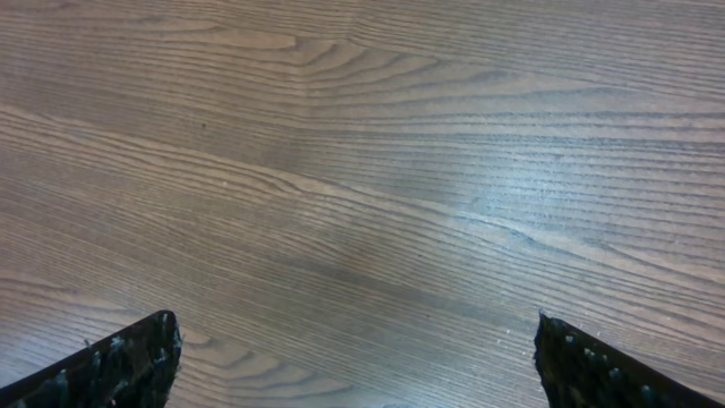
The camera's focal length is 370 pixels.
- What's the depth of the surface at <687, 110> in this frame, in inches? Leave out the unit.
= 10.8
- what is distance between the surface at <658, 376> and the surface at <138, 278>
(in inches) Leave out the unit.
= 15.6
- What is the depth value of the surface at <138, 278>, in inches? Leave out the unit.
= 13.8
